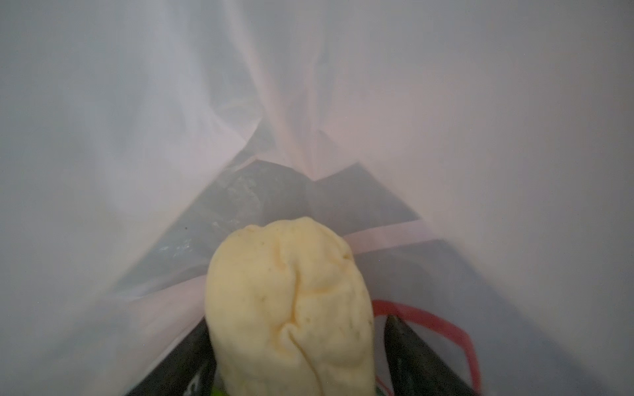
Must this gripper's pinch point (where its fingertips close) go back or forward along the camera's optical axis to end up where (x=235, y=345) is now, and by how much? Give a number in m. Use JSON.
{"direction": "back", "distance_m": 0.027}

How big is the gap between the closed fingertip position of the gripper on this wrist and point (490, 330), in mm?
87

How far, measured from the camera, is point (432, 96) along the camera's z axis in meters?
0.14

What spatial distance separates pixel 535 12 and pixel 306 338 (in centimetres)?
22.0

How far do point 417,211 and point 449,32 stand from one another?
0.12 metres

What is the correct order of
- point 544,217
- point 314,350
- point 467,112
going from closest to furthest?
1. point 314,350
2. point 544,217
3. point 467,112

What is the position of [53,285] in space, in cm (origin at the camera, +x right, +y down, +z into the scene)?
(-22.3, 7.4, 19.7)

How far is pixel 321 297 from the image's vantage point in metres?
0.07

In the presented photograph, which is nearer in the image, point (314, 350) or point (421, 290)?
point (314, 350)

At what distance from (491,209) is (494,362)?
66mm

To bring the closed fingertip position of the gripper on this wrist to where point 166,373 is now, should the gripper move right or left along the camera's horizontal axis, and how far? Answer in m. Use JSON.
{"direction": "left", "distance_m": 0.038}

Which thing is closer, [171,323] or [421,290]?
[421,290]

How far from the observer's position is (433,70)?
0.15m

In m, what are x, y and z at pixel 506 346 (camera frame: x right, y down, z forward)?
(0.090, 0.062, 0.098)

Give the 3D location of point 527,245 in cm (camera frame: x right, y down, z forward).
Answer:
(10.8, 2.1, 10.6)

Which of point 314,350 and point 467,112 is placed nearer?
point 314,350

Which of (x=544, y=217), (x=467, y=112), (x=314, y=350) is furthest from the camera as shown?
(x=467, y=112)

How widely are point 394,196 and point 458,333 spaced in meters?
0.07

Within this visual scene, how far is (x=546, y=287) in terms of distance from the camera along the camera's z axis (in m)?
0.10

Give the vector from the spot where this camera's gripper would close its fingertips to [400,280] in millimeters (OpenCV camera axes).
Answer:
(52, -9, 22)

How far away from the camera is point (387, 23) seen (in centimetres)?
17.2

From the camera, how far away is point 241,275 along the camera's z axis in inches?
2.92

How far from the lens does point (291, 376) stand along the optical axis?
63 mm

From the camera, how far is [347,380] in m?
0.07

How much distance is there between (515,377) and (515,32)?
18.0 cm

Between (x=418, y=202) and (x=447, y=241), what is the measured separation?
2.4cm

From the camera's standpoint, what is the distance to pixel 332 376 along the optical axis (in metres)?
0.07
